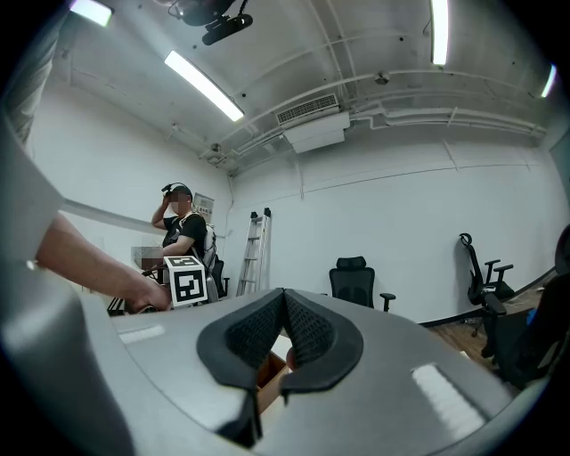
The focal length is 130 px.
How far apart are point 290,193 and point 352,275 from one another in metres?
5.609

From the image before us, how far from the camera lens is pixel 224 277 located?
9.043 meters

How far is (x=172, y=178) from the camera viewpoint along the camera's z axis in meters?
6.791

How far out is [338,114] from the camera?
16.133 feet

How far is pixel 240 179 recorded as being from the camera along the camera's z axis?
10.891 meters

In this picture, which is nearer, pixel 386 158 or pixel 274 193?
pixel 386 158

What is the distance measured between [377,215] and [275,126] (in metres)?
7.721

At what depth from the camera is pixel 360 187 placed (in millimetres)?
6156

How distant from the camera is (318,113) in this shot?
5153mm

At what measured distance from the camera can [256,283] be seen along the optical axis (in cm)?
684.2

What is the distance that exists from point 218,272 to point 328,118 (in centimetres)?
1028.5

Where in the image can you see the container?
[267, 370]

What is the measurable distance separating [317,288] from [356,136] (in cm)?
893.1

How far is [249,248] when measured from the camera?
8367 mm

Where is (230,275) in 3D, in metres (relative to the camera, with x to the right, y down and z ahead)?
(-3.606, 3.409, 8.838)

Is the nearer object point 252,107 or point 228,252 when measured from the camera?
point 252,107

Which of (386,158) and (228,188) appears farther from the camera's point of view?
(228,188)

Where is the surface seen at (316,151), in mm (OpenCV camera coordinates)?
(2247, -4840, 7847)
